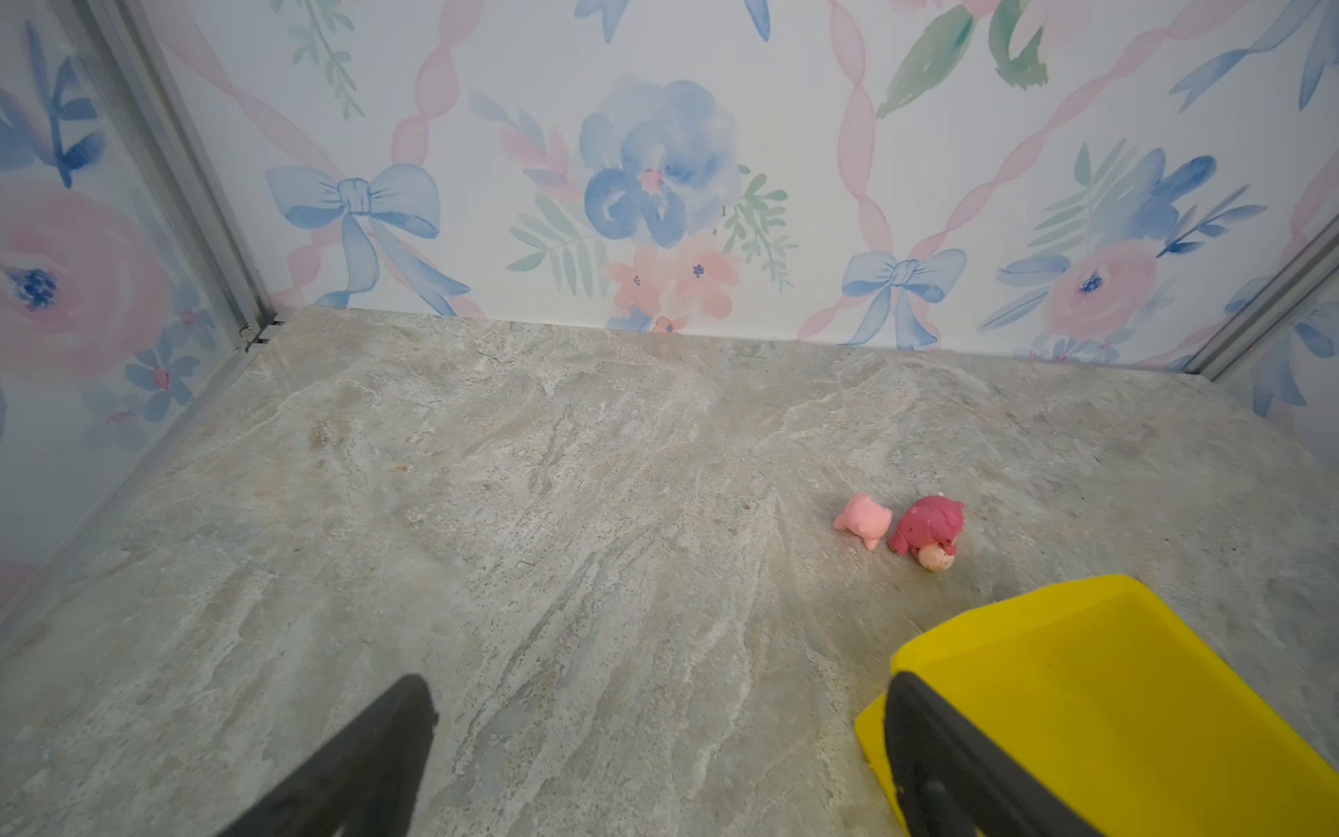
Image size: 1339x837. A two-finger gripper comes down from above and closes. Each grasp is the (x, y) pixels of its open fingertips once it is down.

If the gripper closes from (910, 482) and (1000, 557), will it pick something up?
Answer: No

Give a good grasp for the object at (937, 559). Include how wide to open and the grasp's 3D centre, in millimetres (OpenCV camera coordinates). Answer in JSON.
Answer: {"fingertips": [[888, 511], [964, 572]], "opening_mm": 62, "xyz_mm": [201, 82, 356]}

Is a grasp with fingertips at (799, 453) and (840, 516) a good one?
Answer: No

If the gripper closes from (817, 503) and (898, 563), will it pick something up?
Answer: Yes

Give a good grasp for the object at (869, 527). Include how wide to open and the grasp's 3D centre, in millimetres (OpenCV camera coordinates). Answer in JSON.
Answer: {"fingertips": [[833, 498], [882, 572]], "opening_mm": 63, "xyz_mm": [147, 75, 353]}

